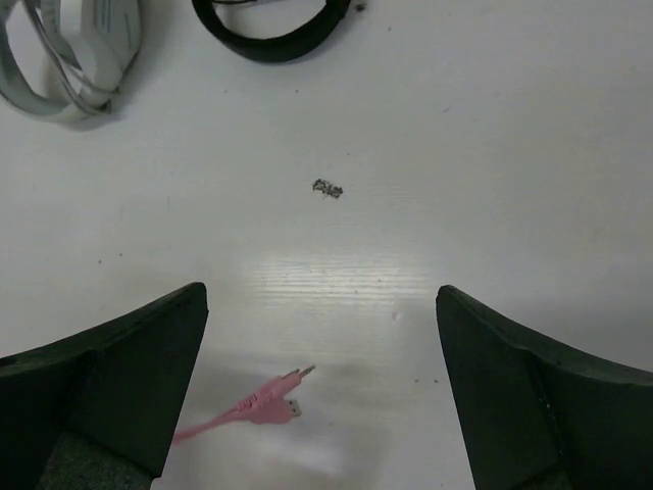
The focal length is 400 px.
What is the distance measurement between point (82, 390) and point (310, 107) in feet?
1.057

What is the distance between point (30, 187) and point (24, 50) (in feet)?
0.618

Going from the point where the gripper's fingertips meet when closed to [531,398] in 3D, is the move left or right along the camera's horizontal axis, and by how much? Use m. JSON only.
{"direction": "right", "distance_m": 0.044}

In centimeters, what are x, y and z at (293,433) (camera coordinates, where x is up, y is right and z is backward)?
(-15.8, -3.5, -33.0)

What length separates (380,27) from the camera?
0.347 m

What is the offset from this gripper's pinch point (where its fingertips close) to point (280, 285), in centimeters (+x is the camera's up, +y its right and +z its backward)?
(-1.9, -4.3, -20.1)

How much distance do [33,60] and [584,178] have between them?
63.7 cm

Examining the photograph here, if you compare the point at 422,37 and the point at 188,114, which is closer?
the point at 422,37

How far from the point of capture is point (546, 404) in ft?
0.235

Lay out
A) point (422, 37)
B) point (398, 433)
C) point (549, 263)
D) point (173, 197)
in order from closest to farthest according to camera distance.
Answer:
point (549, 263) < point (398, 433) < point (422, 37) < point (173, 197)

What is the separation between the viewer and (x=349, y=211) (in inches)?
13.22

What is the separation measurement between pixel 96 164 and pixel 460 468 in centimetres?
46.9

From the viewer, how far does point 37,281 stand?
0.462 m

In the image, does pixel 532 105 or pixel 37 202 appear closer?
pixel 532 105

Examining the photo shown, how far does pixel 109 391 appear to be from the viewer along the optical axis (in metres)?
0.086

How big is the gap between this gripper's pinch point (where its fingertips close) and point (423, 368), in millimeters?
183

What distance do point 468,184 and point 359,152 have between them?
3.69 inches

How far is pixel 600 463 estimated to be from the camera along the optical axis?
61 millimetres

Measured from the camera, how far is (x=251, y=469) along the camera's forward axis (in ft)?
1.114

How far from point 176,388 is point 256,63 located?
0.346 metres

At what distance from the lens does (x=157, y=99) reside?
430mm

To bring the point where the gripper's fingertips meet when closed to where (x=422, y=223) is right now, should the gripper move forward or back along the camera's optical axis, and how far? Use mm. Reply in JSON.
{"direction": "forward", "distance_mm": 164}

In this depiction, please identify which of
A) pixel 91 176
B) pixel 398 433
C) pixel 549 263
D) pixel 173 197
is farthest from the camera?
pixel 91 176

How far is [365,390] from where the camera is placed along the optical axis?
1.027 ft

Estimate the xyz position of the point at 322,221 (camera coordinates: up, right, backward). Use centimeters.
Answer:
(1.8, -1.1, -34.3)

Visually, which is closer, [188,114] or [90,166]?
[188,114]

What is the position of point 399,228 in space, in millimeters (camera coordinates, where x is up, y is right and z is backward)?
(11, 51, -319)
